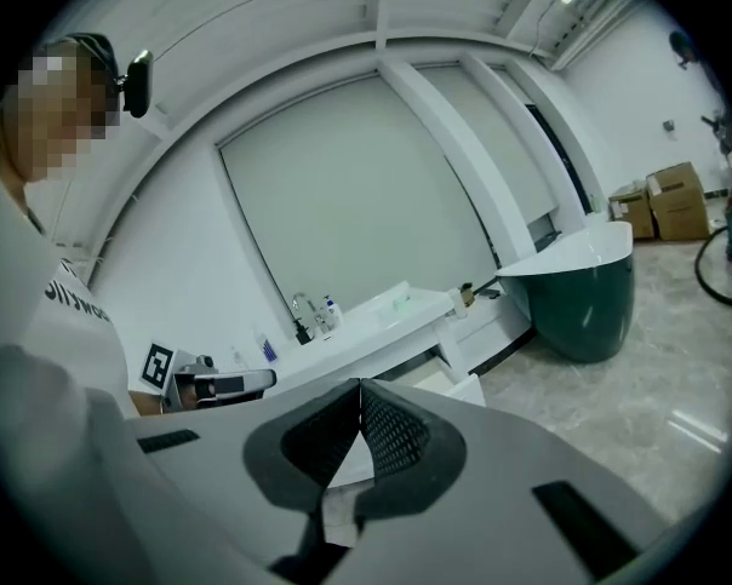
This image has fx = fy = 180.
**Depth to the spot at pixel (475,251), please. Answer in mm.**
roughly 1225 millimetres

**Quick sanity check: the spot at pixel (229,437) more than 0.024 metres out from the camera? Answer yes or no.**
yes

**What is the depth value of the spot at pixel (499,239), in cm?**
roughly 110.9 centimetres

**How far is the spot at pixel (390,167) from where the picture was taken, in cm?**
roughly 113.5 centimetres

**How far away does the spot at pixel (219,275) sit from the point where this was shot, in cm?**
roughly 97.9 centimetres

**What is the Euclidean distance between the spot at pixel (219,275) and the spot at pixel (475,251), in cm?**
roughly 177.3 centimetres

